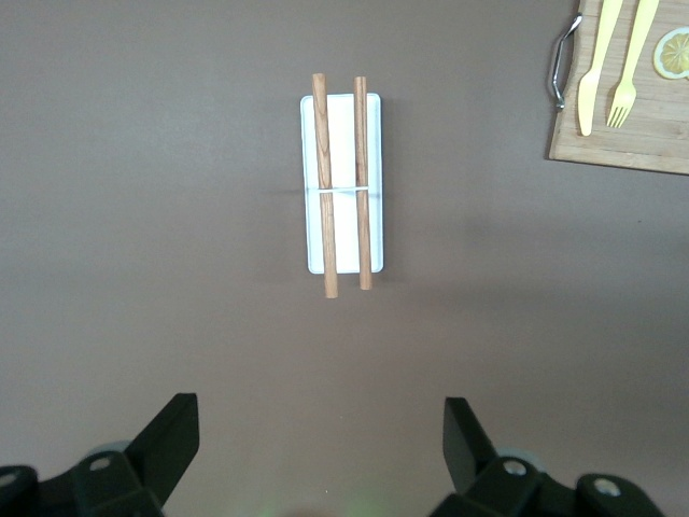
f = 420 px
Input: Depth reading at the point at (x=93, y=99)?
Output: 56 cm
Input: Roughly how far is the point at (x=670, y=217) from the point at (x=71, y=344) in the actual scene?
Output: 89 cm
Input: If you measured straight from the point at (x=296, y=391) to the point at (x=571, y=335) with a ruler, what would you get?
Output: 42 cm
Input: Estimate, in the real 3D scene, the distance from the point at (x=554, y=419) to the point at (x=93, y=99).
Output: 81 cm
Input: What's the range from the camera to the point at (x=571, y=335)?
Output: 61 cm
Input: For this image, is the point at (x=554, y=419) less than 35 cm away from the camera? Answer yes or no.
Output: No
Input: does the point at (x=296, y=391) exceed 100 cm in distance from the camera
Answer yes or no.
Output: No
Input: How far back from the lens is the point at (x=317, y=229)?
Output: 58 cm
